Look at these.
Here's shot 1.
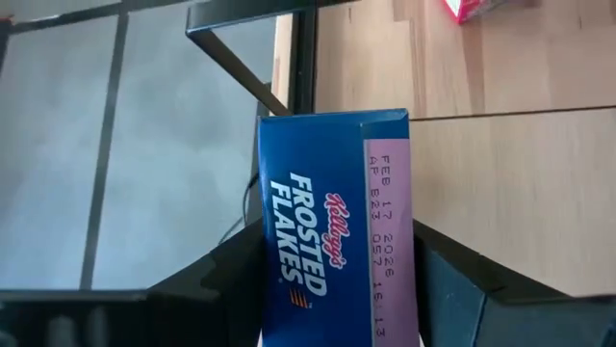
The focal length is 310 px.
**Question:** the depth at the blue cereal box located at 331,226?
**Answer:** 7.9 centimetres.

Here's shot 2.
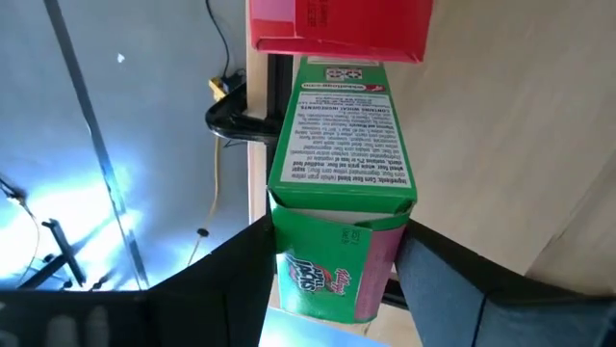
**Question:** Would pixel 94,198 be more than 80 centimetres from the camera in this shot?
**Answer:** Yes.

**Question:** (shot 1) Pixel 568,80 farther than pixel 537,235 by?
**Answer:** 4.7 centimetres.

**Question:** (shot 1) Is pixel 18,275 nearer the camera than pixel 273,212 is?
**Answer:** No.

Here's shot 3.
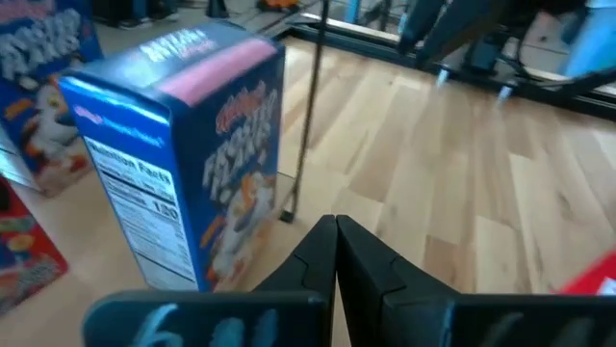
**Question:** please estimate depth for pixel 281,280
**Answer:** 6.2 centimetres.

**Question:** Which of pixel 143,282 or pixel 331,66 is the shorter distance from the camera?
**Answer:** Pixel 143,282.

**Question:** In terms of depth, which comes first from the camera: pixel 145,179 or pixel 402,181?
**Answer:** Pixel 145,179.

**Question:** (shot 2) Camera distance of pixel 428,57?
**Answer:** 17.7 centimetres.

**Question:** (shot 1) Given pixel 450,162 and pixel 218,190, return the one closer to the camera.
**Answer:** Pixel 450,162.

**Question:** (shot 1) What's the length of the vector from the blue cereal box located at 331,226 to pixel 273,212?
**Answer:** 1.5 centimetres.

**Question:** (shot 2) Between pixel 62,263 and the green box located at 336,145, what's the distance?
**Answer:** 326.1 centimetres.

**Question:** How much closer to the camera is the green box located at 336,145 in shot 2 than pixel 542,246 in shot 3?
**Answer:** 18.9 centimetres.

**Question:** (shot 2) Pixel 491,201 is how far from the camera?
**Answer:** 21.5 centimetres.

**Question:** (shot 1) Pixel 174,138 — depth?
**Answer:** 137.5 centimetres.

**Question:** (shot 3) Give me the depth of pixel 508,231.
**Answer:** 29.6 centimetres.

